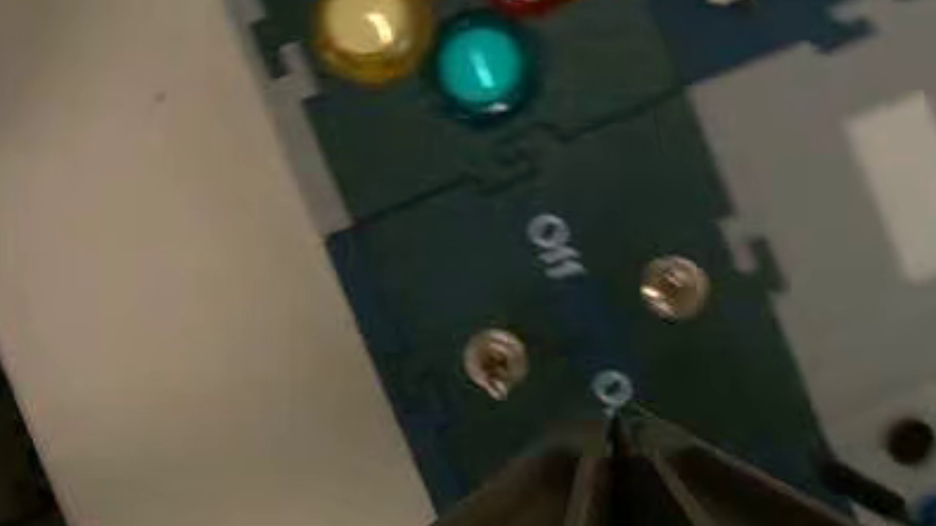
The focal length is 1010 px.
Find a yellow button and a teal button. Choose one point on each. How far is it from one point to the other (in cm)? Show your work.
Yellow button: at (373, 20), depth ≈ 26.9 cm
Teal button: at (484, 53), depth ≈ 26.8 cm
Gap across the image ≈ 3.1 cm
Depth gap = 26.9 - 26.8 = 0.1 cm
Total distance = √(gap across the image² + depth gap²) = √(3.1² + 0.1²) = 3.1 cm
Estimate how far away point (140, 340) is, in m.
0.372
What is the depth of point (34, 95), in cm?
36.8
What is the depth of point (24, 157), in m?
0.370
